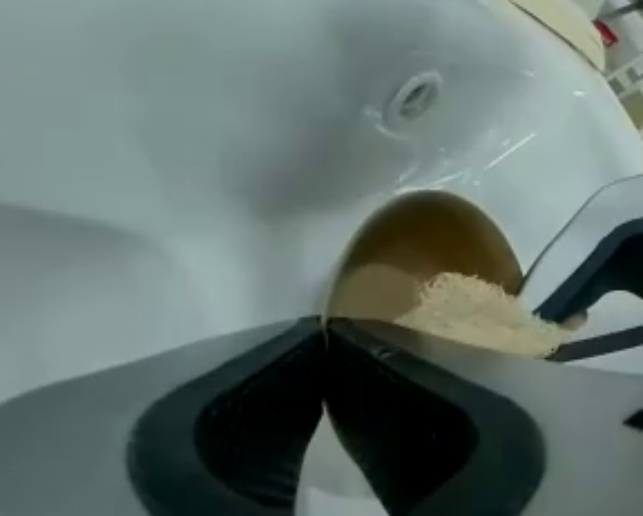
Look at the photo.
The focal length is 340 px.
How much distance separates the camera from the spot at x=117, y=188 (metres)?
About 0.091 metres.
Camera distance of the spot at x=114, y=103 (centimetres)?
7.2 centimetres, roughly.
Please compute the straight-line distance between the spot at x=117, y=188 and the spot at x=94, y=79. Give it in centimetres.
Roughly 3.4 centimetres.
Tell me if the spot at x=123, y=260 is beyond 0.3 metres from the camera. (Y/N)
N
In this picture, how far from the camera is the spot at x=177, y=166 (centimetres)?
Depth: 9.7 centimetres.
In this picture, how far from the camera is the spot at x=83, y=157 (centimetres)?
7.8 centimetres from the camera.
